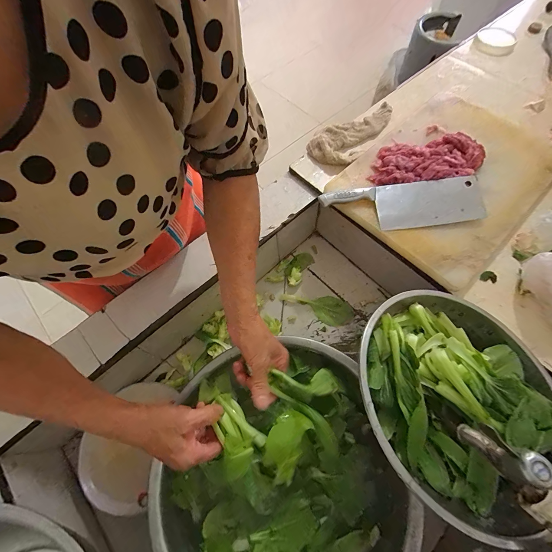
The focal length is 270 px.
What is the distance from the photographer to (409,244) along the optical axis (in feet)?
1.54

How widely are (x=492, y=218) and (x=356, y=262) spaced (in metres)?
0.26

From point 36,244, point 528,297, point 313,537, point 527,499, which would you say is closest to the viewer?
point 36,244

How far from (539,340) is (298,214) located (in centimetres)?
45.2

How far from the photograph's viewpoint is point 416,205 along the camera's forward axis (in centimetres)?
49.0

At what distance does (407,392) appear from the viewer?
0.37m

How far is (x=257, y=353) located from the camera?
0.35 meters

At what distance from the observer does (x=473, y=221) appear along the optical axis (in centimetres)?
48.1

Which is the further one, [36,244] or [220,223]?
[220,223]

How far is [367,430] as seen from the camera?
0.42 metres

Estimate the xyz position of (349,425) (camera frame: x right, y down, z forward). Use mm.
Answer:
(118, 241, 432)

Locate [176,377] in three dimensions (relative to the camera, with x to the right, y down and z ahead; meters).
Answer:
(-0.203, 0.207, 0.546)

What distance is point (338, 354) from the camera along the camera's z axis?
45.2 centimetres

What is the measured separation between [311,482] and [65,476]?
421 mm

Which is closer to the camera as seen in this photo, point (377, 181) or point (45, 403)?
point (45, 403)

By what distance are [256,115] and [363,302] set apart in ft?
1.40

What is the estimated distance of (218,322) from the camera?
0.58m

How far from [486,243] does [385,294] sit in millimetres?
209

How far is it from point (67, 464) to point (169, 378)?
22.1 centimetres

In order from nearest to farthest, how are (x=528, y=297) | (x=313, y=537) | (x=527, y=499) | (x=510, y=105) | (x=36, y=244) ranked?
(x=36, y=244)
(x=527, y=499)
(x=313, y=537)
(x=528, y=297)
(x=510, y=105)

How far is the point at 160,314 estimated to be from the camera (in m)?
0.47

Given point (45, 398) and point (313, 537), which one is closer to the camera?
point (45, 398)

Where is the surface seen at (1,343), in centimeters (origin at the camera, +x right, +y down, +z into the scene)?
(-28.0, 6.9, 27.3)
